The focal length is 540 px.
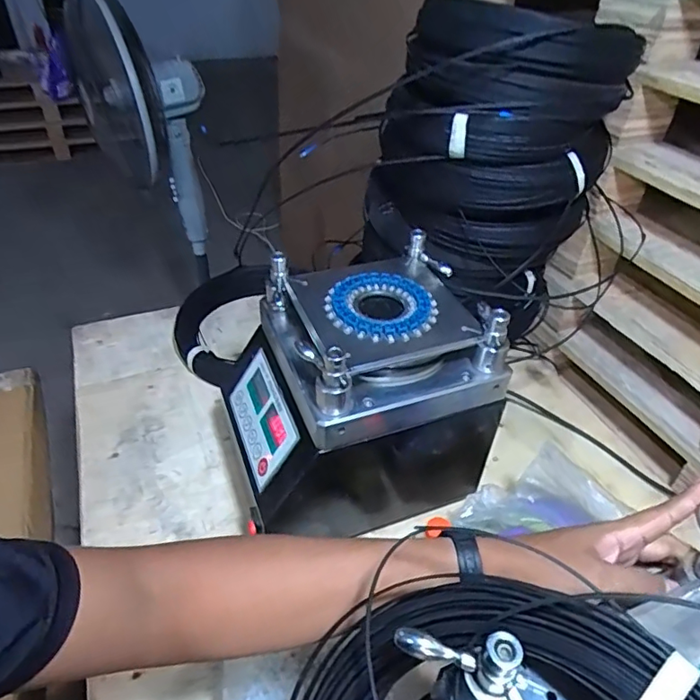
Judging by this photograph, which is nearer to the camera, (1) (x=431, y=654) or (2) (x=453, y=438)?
(1) (x=431, y=654)

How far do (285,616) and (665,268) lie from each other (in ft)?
2.410

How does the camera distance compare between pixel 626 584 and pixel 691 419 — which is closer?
pixel 626 584

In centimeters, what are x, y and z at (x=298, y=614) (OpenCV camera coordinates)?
(-3.6, 18.4, 37.5)

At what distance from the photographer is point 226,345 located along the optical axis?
3.192ft

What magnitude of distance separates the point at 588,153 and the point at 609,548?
585 mm

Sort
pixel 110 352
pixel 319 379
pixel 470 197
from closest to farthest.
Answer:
1. pixel 319 379
2. pixel 470 197
3. pixel 110 352

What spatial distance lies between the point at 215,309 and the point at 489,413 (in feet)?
1.869

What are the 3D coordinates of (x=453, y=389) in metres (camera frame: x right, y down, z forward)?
(0.105, 0.040, 0.544)

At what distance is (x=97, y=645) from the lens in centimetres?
33.3

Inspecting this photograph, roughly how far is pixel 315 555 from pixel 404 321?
9.95 inches

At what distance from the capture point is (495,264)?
2.648 feet

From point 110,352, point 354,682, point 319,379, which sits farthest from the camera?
point 110,352

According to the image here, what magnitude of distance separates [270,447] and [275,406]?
0.148 ft

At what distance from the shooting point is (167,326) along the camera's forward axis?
3.168 feet

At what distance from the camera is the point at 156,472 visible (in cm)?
72.8

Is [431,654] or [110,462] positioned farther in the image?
[110,462]

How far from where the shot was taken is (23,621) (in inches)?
11.00

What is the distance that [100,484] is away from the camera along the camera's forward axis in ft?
2.372

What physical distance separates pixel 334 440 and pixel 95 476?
1.336ft

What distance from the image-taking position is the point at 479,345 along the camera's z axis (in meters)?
0.549

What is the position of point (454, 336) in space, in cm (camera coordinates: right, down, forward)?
(10.6, -1.3, 54.5)

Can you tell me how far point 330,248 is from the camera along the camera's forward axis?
4.690ft
